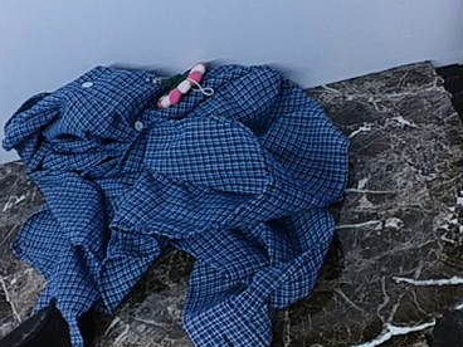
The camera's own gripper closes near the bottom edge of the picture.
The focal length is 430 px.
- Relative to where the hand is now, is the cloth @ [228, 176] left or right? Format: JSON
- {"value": "left"}
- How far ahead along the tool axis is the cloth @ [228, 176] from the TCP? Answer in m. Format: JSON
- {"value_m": 0.295}
